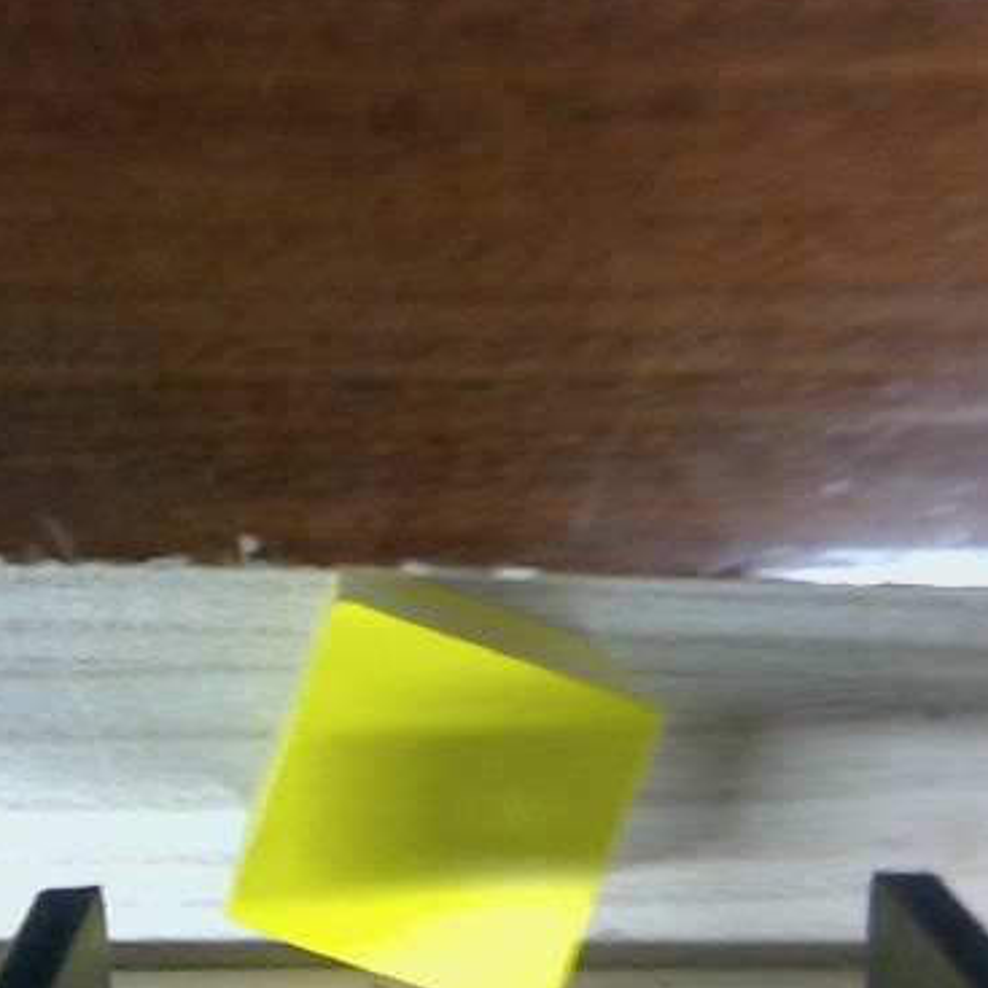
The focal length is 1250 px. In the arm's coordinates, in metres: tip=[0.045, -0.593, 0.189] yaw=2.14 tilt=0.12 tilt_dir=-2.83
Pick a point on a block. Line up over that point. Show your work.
Block: at (442, 806)
Spot straight below the gripper: (459, 839)
Error right in the picture ≈ -0.003 m
Error up in the picture ≈ 0.005 m
Picture right, in the arm's axes = (cos(yaw), sin(yaw)) = (cos(2.14), sin(2.14)) = (-0.539, 0.842)
Picture up, in the arm's axes = (-sin(yaw), cos(yaw)) = (-0.842, -0.539)
Move = error right × picture right + error up × picture up = -0.003 × (-0.539, 0.842) + 0.005 × (-0.842, -0.539) = (-0.003, -0.005) m
New position = tip + move = (0.045, -0.593) + (-0.003, -0.005) = (0.042, -0.598) m
Distance to move = √((-0.003)² + (-0.005)²) = 0.006 m
Lined up to begin with (within 0.02 m)? 0.006 < 0.02, so yes
